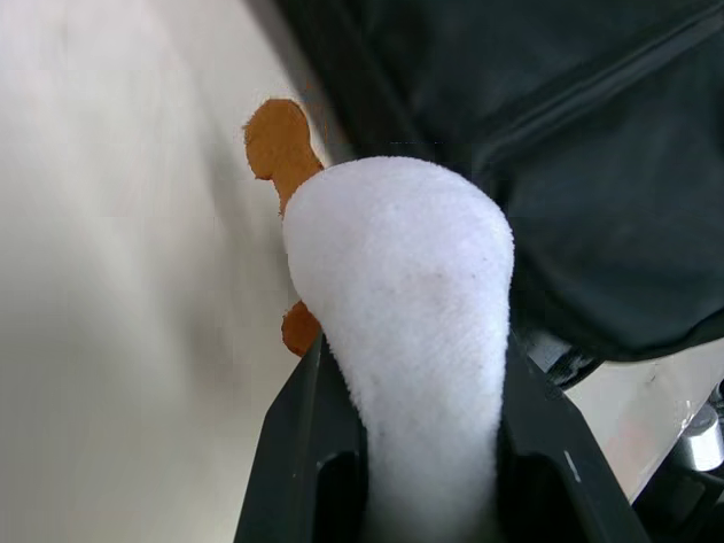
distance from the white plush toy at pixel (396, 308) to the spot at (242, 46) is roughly 14.5cm
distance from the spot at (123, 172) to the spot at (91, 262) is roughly 2.9cm
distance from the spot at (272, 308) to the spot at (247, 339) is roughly 1.3cm
